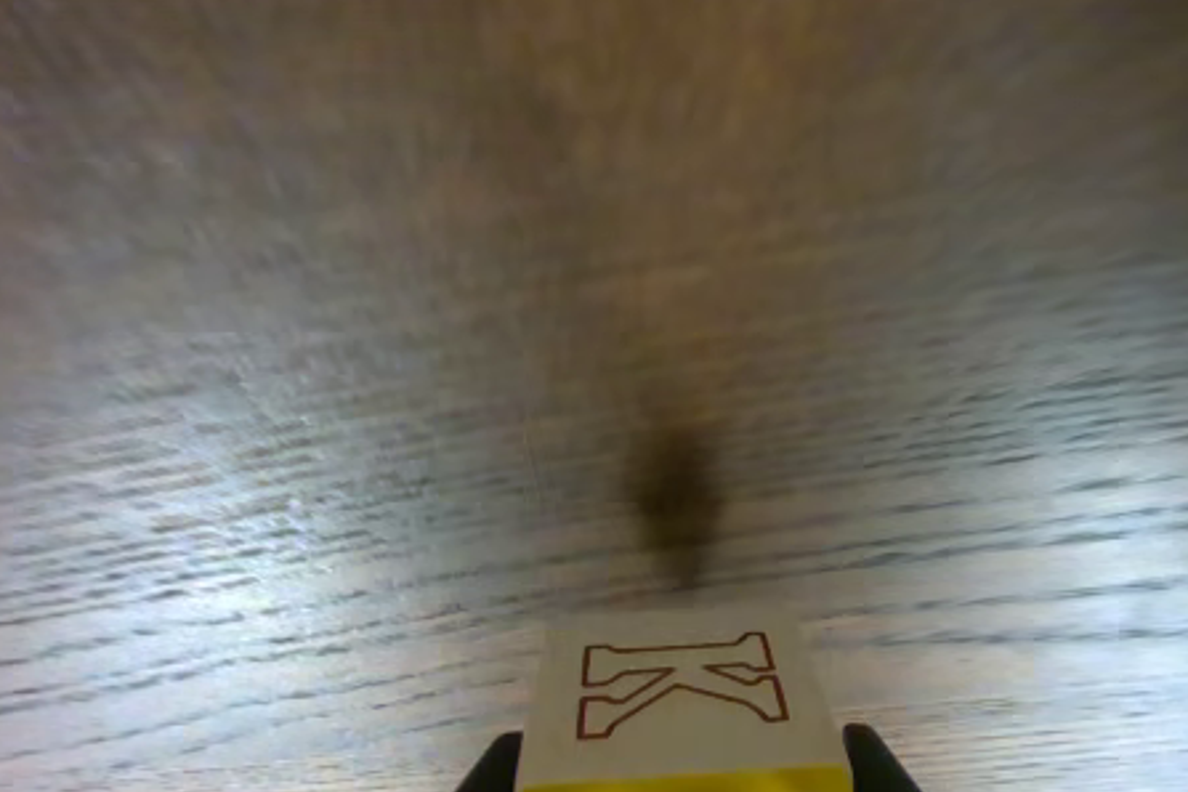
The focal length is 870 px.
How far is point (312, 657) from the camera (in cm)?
12.2
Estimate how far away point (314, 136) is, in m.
0.079
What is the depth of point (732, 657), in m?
0.089
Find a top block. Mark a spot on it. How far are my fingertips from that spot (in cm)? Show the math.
Where the fingertips would meet: at (687, 778), depth ≈ 9.5 cm
Top block: at (684, 785), depth ≈ 7.3 cm
Forward = object depth − fingertip depth = 7.3 − 9.5 = -2.2 cm
Right of the fingertips ≈ 0.0 cm
Down from the fingertips ≈ -0.7 cm
Distance = √(forward² + right² + down²) = √((-2.2)² + 0.0² + (-0.7)²) = 2.3 cm
